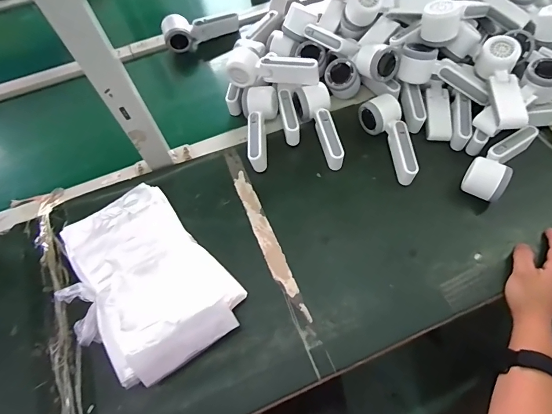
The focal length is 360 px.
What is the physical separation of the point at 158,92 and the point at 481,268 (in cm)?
72.2

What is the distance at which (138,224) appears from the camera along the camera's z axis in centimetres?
51.9

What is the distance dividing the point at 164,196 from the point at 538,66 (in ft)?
2.063

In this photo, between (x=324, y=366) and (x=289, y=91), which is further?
(x=289, y=91)

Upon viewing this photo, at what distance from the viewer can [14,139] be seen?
0.879 meters

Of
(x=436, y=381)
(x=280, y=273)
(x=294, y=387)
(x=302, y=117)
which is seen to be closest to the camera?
(x=294, y=387)

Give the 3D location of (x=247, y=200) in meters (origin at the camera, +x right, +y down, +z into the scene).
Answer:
(-0.046, -0.010, 0.594)

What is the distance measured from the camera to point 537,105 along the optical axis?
571 millimetres

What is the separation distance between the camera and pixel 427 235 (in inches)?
21.33

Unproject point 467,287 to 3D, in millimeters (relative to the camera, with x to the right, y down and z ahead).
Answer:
(273, 115, 495)

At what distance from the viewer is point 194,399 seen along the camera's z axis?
44.6 cm

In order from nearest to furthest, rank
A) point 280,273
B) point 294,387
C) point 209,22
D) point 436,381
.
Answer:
point 294,387 < point 280,273 < point 209,22 < point 436,381

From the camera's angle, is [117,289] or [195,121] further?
[195,121]

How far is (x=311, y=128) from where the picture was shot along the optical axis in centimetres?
64.8

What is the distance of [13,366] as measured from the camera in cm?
50.1

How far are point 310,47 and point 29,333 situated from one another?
665 millimetres

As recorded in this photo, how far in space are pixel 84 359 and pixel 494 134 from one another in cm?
68.9

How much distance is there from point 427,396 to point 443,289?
2.492 feet

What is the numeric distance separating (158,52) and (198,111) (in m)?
0.209

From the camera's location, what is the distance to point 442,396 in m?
1.042

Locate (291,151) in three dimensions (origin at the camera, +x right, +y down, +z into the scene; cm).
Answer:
(2.9, -10.0, 63.5)

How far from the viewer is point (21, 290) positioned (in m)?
0.549

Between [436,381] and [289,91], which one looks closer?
[289,91]
